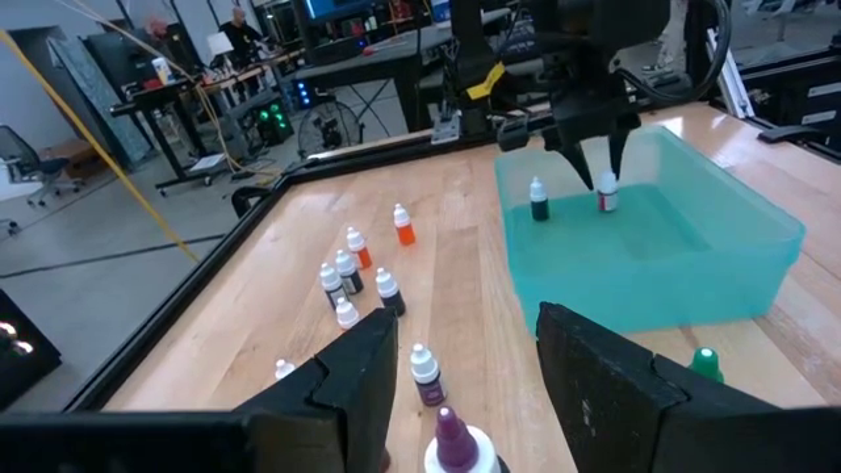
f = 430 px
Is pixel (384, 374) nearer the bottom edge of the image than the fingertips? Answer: Yes.
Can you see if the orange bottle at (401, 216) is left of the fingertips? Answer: Yes.
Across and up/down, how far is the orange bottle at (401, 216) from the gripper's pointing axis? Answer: Move 3.8 centimeters left and 8.8 centimeters down.
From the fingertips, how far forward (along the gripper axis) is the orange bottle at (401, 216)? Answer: Looks like 38.3 centimeters.
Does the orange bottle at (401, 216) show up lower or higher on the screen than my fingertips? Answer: In the photo, the orange bottle at (401, 216) appears higher than the fingertips.
